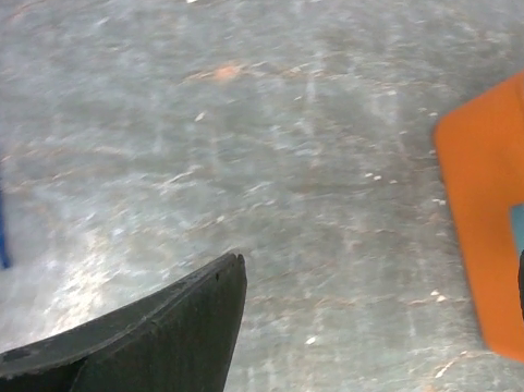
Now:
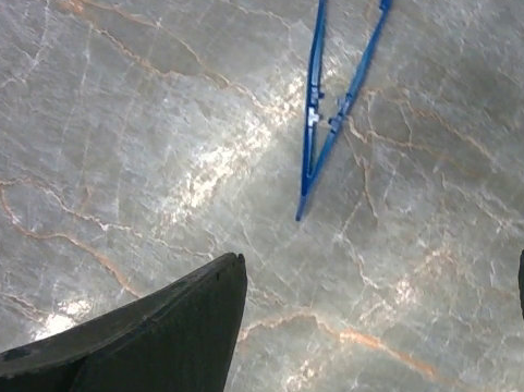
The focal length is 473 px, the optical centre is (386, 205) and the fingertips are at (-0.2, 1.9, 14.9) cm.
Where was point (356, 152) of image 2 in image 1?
[23, 201]
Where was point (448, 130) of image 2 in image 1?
[80, 152]
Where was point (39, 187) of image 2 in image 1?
out of view
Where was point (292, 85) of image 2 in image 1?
out of view
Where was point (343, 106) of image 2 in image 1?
out of view
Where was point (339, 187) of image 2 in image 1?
[27, 231]
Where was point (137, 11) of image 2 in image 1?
out of view
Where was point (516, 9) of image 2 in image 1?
[74, 59]
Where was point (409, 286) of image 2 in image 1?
[130, 265]
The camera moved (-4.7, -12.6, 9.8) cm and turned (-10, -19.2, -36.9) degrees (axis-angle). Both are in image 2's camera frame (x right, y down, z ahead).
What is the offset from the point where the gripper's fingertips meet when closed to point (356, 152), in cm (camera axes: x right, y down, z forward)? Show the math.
In image 1: (23, 201)
Lens distortion: small
With the camera's turn undone = (23, 201) rotated by (10, 19.2, 36.9) degrees = (297, -20)
Parallax in y = -20 − 152 = -172 px
Pixels from centre = -20 − 205 = -225 px
Depth = (focal length × move down − pixels from centre × move ahead) ÷ parallax = (473 × (-12.6) − (-225) × 9.8) ÷ (-172) = (-5959.8 − (-2205)) ÷ (-172) = -3754.8 ÷ (-172) = 21.8 cm
Right of the camera = (x − centre x) × depth ÷ focal length = (356 − 386) × 21.8 ÷ 473 = -1.4 cm
Down from the camera = (y − centre y) × depth ÷ focal length = (152 − 205) × 21.8 ÷ 473 = -2.4 cm
Offset = (right, down, depth) − fingertips = (-1.4, -2.4, 21.8) − (-0.2, 1.9, 14.9) = (-1.2, -4.3, 6.9) cm
Between the fingers? no
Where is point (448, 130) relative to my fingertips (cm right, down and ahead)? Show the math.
In image 1: (80, 152)
Lens distortion: small
With the camera's turn undone = (80, 152) rotated by (10, 19.2, 36.9) degrees = (358, -35)
Parallax in y = -35 − 130 = -165 px
Pixels from centre = -35 − 205 = -240 px
Depth = (focal length × move down − pixels from centre × move ahead) ÷ parallax = (473 × (-12.6) − (-240) × 9.8) ÷ (-165) = (-5959.8 − (-2352)) ÷ (-165) = -3607.8 ÷ (-165) = 21.9 cm
Right of the camera = (x − centre x) × depth ÷ focal length = (448 − 386) × 21.9 ÷ 473 = 2.9 cm
Down from the camera = (y − centre y) × depth ÷ focal length = (130 − 205) × 21.9 ÷ 473 = -3.5 cm
Offset = (right, down, depth) − fingertips = (2.9, -3.5, 21.9) − (-0.2, 1.9, 14.9) = (3.1, -5.4, 7.0) cm
Between the fingers? no
